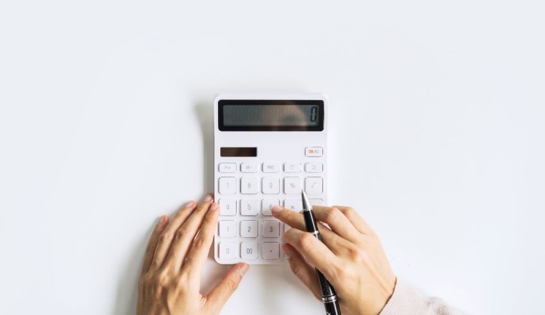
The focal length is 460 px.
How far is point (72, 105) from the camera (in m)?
0.521
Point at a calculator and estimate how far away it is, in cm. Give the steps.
Position in the image: (265, 169)
Edge pixels: (241, 261), (285, 94)
Span in the image = √((285 − 241)² + (261 − 94)²) = 173 px
Actual span ≈ 18.5 cm
Distance = focal length × actual span / span in the image = 460 × 18.5 / 173 = 49.2 cm
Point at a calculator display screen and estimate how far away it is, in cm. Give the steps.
Position in the image: (270, 115)
Edge pixels: (219, 115), (323, 116)
Span in the image = √((323 − 219)² + (116 − 115)²) = 104 px
Actual span ≈ 11.1 cm
Distance = focal length × actual span / span in the image = 460 × 11.1 / 104 = 49.1 cm
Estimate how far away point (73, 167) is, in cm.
52.2
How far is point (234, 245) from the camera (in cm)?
50.1
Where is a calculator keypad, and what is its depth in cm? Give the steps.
Position in the image: (259, 201)
Edge pixels: (217, 253), (315, 147)
Span in the image = √((315 − 217)² + (253 − 147)²) = 144 px
Actual span ≈ 15.6 cm
Distance = focal length × actual span / span in the image = 460 × 15.6 / 144 = 49.8 cm
